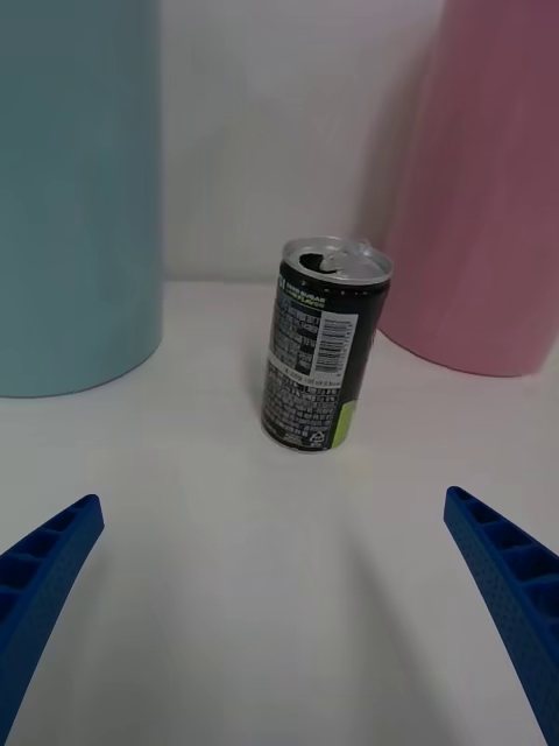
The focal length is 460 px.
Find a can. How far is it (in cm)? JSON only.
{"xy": [326, 315], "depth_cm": 19.9}
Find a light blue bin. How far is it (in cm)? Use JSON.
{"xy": [80, 237], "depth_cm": 21.7}
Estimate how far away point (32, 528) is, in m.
0.19
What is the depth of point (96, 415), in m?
0.25
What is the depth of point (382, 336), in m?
0.37
